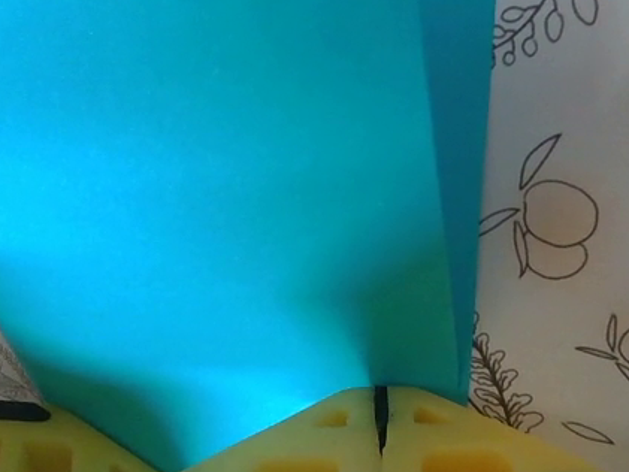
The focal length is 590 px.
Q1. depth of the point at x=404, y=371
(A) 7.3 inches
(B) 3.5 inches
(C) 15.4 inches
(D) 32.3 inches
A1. (B) 3.5 inches

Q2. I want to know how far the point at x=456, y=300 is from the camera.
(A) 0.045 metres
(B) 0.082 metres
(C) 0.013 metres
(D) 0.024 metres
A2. (B) 0.082 metres

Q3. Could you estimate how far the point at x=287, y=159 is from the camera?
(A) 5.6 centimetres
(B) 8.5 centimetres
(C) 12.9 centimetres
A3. (B) 8.5 centimetres

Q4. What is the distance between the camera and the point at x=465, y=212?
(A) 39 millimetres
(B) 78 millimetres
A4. (B) 78 millimetres

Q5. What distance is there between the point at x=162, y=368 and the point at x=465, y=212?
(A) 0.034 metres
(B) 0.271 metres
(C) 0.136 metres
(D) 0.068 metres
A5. (D) 0.068 metres

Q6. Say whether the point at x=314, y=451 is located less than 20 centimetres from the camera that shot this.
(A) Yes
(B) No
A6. (A) Yes

